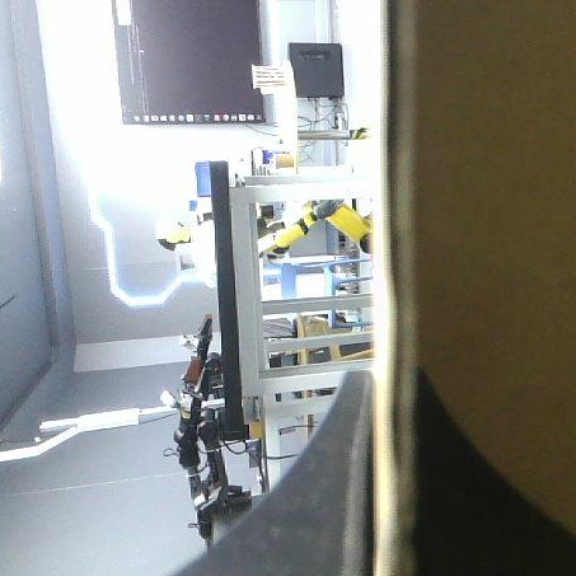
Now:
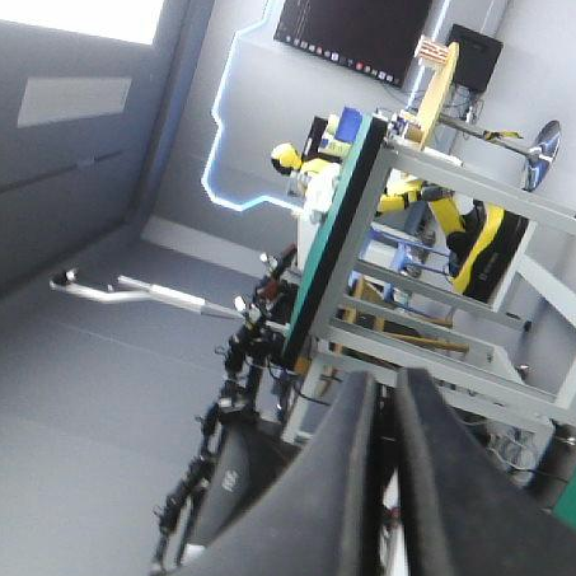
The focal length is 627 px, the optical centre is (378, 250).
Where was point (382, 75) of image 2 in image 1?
[242, 117]
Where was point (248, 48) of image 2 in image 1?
[102, 143]
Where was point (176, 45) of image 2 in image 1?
[28, 170]
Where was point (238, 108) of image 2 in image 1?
[117, 205]
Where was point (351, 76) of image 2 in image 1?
[214, 130]
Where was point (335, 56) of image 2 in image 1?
[190, 117]
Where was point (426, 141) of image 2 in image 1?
[301, 163]
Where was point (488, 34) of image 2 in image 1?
[325, 41]
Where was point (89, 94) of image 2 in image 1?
out of view
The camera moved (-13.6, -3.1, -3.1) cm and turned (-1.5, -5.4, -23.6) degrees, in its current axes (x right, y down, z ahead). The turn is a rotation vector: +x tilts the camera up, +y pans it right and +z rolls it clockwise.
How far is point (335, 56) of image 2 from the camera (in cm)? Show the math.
Same point in image 1: (190, 117)
Lens distortion: small
Without the rotation = (190, 117) rotated by (1.5, 5.4, 23.6) degrees = (321, 51)
Disparity in x = 321 - 335 = -14 px
Pixels from centre = 321 - 378 = -57 px
Depth = (focal length * move right - pixels from centre * move ahead) / disparity = (627 * (-13.6) - (-57) * (-3.1)) / (-14) = (-8527.2 - 176.7) / (-14) = -8703.9 / (-14) = 621.7 cm
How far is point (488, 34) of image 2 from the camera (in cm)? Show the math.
Same point in image 1: (325, 41)
Lens distortion: small
Without the rotation = (325, 41) rotated by (1.5, 5.4, 23.6) degrees = (475, 31)
Disparity in x = 475 - 488 = -13 px
Pixels from centre = 475 - 378 = 97 px
Depth = (focal length * move right - pixels from centre * move ahead) / disparity = (627 * (-13.6) - 97 * (-3.1)) / (-13) = (-8527.2 - (-300.7)) / (-13) = -8226.5 / (-13) = 632.8 cm
